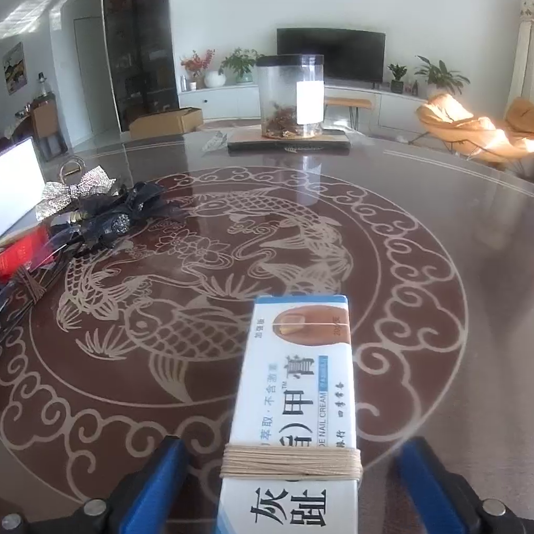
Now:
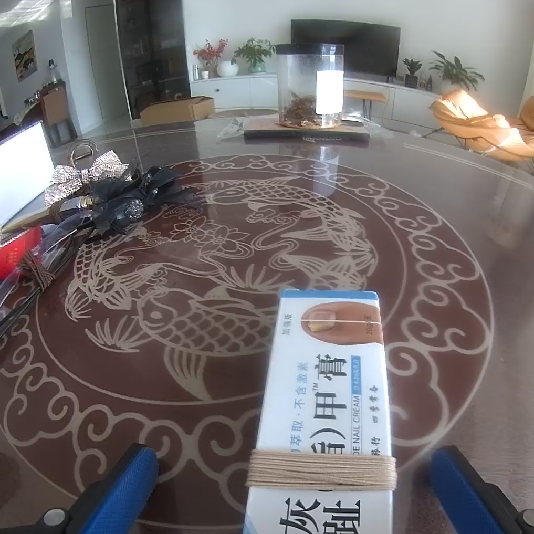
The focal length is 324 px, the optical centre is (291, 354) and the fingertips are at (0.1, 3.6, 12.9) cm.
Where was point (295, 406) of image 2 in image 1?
[265, 403]
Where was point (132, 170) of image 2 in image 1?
[119, 185]
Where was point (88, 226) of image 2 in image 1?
[77, 241]
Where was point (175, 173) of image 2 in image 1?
[160, 187]
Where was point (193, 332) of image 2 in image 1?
[176, 339]
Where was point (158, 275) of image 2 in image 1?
[143, 286]
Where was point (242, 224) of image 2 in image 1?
[223, 236]
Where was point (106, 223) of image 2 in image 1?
[95, 237]
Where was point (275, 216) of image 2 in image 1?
[255, 227]
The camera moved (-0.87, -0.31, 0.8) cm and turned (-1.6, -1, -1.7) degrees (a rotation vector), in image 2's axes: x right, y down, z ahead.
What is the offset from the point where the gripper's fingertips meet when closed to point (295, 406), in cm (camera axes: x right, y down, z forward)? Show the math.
Same point in image 1: (265, 403)
Lens distortion: small
Without the rotation = (265, 403) rotated by (1.6, 1, 1.7) degrees = (269, 393)
Shift in x = 269 − 295 = -26 px
Pixels from centre = 269 − 291 = -22 px
Depth = (focal length × move right − pixels from centre × move ahead) / shift = (324 × (-0.87) − (-22) × 0.8) / (-26) = (-281.88 − (-17.6)) / (-26) = -264.28 / (-26) = 10.2 cm
Right of the camera = (x − centre x) × depth / focal length = (295 − 291) × 10.2 / 324 = 0.1 cm
Down from the camera = (y − centre y) × depth / focal length = (406 − 354) × 10.2 / 324 = 1.6 cm
From the fingertips = (right, down, depth) − fingertips = (0.1, 1.6, 10.2) − (0.1, 3.6, 12.9) = (0.0, -2.0, -2.7) cm
Between the fingers? no
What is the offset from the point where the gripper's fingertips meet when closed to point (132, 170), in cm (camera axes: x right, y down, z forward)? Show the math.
Same point in image 1: (119, 185)
Lens distortion: too large to triangulate
Estimated depth ≈ 20.7 cm
Right of the camera ≈ -12.8 cm
Down from the camera ≈ -14.9 cm
From the fingertips = (right, down, depth) − fingertips = (-12.8, -14.9, 20.7) − (0.1, 3.6, 12.9) = (-12.9, -18.5, 7.8) cm
Between the fingers? no
